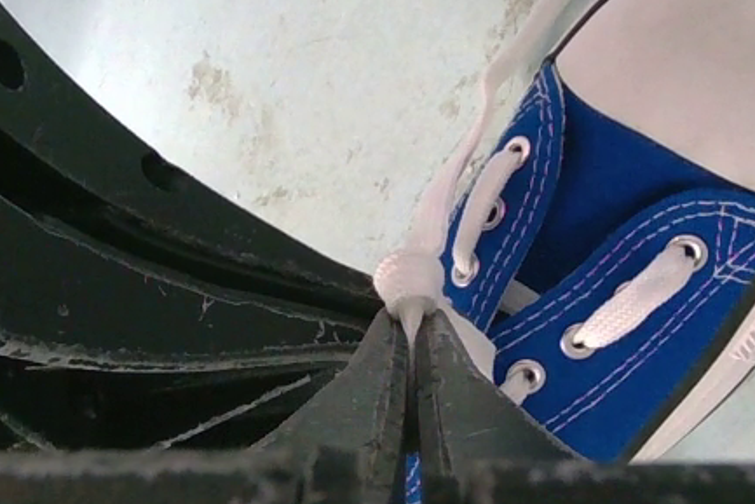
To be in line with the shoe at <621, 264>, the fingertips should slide 2.0 in to the right.
